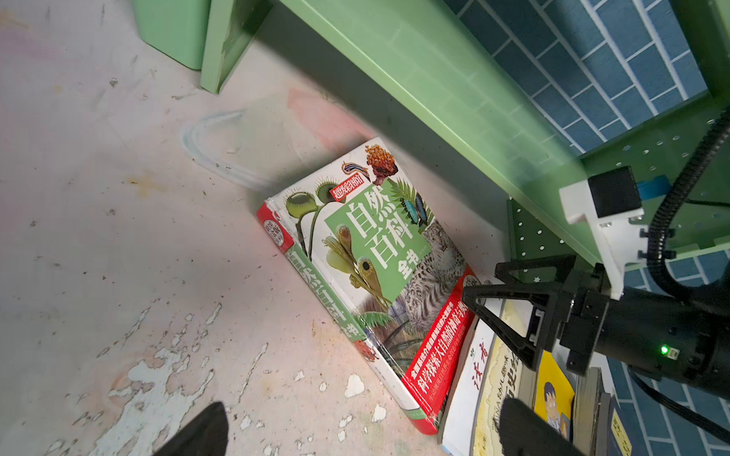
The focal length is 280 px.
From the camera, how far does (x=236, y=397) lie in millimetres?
198

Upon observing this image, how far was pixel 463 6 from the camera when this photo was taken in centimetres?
45.1

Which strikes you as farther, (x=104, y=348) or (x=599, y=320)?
(x=599, y=320)

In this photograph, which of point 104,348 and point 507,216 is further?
point 507,216

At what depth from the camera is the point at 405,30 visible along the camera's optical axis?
0.881 ft

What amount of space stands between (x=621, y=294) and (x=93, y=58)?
1.461ft

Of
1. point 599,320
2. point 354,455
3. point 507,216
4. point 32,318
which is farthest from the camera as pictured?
point 507,216

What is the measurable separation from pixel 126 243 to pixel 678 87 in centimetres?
86.9

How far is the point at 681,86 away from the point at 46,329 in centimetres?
91.7

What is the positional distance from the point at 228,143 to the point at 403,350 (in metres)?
0.248

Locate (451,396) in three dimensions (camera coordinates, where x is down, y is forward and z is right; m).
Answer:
(0.156, 0.265, 0.085)

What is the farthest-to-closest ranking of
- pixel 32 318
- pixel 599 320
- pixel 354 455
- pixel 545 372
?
pixel 545 372
pixel 354 455
pixel 599 320
pixel 32 318

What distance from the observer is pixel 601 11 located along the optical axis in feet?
1.476

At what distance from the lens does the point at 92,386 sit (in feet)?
0.527

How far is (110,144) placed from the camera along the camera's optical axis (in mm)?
215

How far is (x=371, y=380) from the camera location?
0.263 metres

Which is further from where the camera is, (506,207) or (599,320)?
(506,207)

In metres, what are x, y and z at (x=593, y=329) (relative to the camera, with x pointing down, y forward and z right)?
(0.070, 0.201, 0.168)

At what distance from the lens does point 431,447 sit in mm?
271

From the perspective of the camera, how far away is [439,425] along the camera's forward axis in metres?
0.253

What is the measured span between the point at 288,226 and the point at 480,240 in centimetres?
33.2

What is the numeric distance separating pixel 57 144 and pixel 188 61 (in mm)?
124

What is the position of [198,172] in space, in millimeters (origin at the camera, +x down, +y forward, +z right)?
(-44, 244, -144)
